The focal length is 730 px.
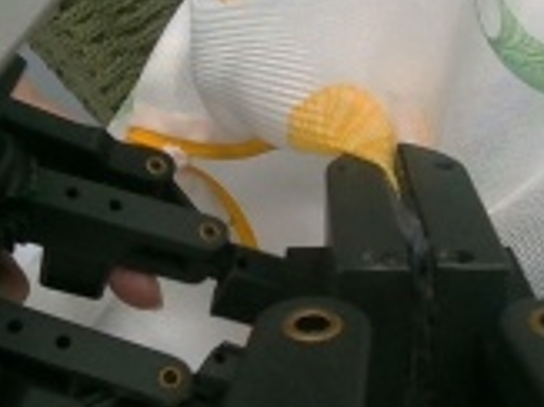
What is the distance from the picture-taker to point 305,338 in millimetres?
70

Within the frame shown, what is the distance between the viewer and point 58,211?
17.2 cm

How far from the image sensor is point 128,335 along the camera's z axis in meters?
0.281

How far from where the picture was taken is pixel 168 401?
160 millimetres

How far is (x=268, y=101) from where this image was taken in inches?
6.40

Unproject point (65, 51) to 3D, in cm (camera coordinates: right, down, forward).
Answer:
(-9.2, -6.9, 33.1)

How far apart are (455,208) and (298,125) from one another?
2.62 inches

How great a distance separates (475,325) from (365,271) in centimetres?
1.4

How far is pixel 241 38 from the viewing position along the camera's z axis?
17.2 cm

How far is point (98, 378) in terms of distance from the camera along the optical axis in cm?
15.7

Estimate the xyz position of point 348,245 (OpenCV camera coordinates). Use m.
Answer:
(0.009, 0.005, 0.086)

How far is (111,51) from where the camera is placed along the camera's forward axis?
332 mm

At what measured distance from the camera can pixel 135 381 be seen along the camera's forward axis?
15.9 cm

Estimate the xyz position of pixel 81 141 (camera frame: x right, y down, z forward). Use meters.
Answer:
(-0.047, -0.016, 0.185)

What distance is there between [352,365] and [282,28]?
117 mm
